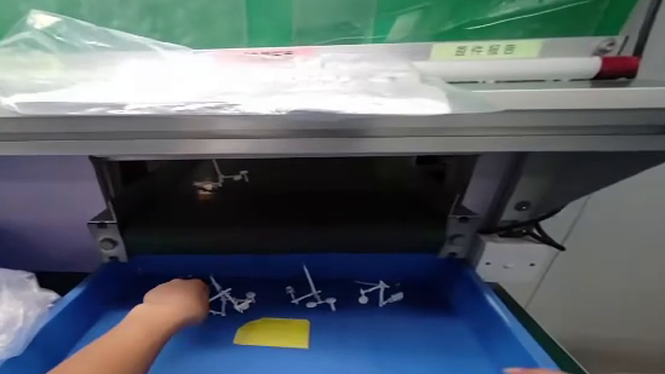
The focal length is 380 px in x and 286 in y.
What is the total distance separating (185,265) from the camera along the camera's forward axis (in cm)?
64.7

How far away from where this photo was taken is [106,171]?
23.20 inches

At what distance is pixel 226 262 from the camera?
0.658 m

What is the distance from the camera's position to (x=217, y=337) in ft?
1.490

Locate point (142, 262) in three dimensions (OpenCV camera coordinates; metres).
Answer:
(-0.345, 0.177, 0.634)

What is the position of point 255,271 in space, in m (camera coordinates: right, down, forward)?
(-0.135, 0.195, 0.637)

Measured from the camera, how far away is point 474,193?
61.6cm

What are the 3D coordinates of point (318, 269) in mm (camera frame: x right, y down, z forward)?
(-25, 193, 663)

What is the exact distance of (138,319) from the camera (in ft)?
1.061

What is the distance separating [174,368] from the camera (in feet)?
1.242

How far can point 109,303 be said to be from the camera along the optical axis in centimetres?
50.7

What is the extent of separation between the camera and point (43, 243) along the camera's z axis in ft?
1.736
